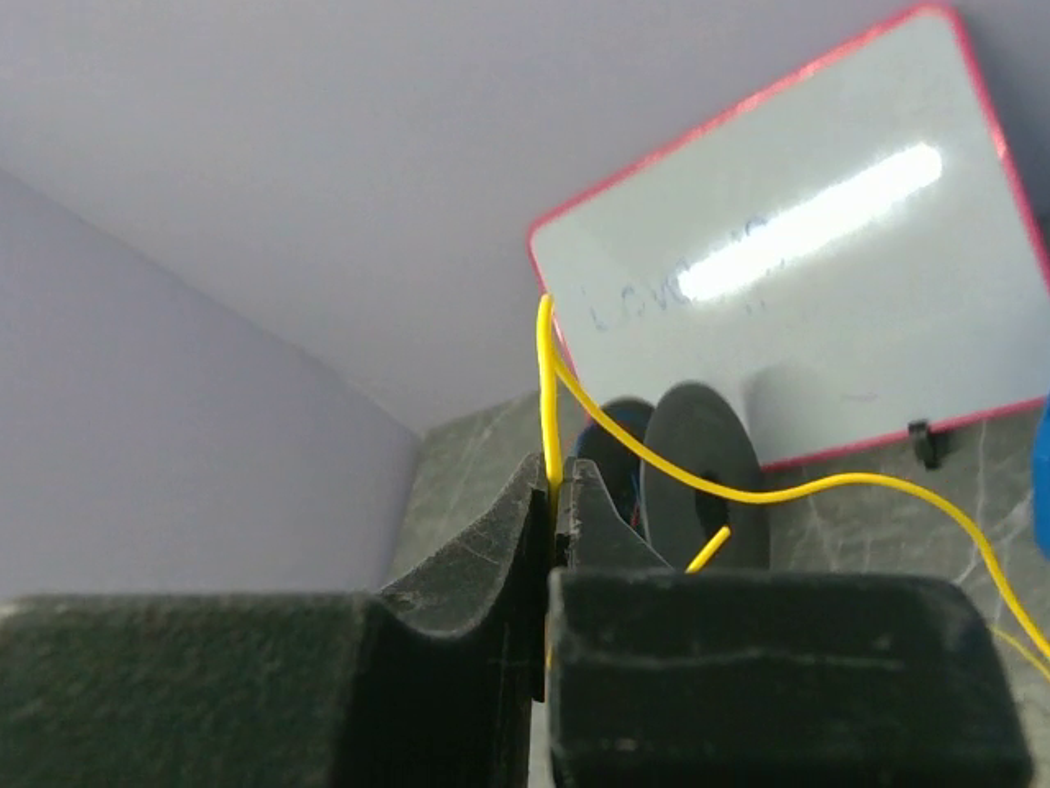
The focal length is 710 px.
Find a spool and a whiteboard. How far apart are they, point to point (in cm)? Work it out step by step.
Spool: pixel (696, 434), depth ≈ 55.4 cm
Whiteboard: pixel (801, 263), depth ≈ 58.3 cm
Difference in the image plane ≈ 16.5 cm
Depth difference = 58.3 - 55.4 = 2.9 cm
Total distance = √(difference in the image plane² + depth difference²) = √(16.5² + 2.9²) = 16.8 cm
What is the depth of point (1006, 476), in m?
0.530
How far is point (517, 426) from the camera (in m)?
0.935
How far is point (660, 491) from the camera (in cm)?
49.8
